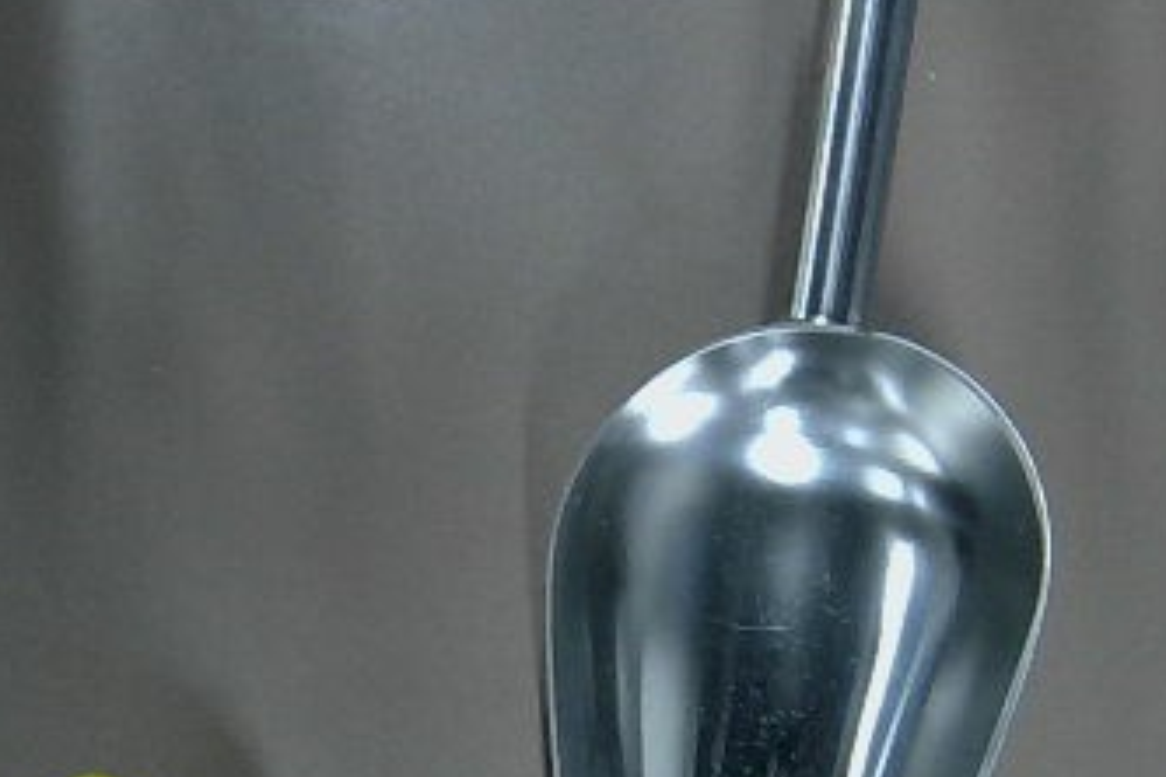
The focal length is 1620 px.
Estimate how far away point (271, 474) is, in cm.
35.4
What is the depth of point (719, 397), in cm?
31.3
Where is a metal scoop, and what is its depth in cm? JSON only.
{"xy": [800, 533], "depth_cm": 32.0}
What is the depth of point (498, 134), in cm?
35.6
